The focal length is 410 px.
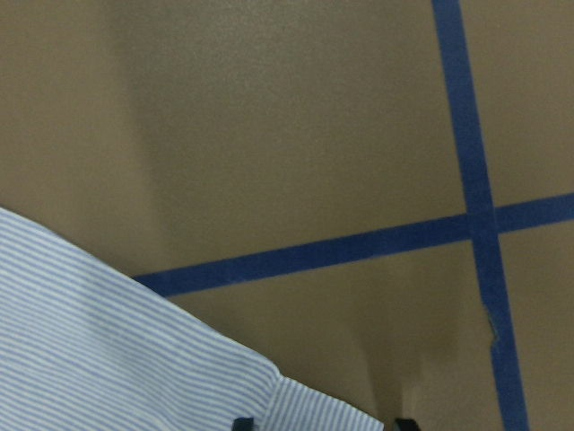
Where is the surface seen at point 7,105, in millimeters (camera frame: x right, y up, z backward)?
(-106, 41, -156)

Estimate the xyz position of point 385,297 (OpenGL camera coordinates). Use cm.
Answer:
(3.7, -3.2, -15.8)

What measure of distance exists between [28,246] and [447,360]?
0.165 m

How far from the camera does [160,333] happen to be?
0.155 m

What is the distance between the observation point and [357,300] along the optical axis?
6.22 inches

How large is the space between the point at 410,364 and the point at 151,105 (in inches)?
5.47

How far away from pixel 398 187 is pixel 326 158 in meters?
0.029

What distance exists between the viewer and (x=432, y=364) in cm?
15.9

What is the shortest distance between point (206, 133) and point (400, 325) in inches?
4.07

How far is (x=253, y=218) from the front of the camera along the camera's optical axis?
0.516 ft

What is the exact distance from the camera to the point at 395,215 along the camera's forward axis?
0.157m

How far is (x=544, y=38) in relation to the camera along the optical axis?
15.4cm

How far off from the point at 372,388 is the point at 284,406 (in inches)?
1.35

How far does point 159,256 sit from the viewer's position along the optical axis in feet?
0.520

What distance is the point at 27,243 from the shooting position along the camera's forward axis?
0.512 ft

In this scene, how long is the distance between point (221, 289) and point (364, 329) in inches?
2.24

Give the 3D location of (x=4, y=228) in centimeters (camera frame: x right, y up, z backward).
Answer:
(-10.7, -0.5, -15.6)

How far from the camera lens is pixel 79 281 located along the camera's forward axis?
15.5 centimetres
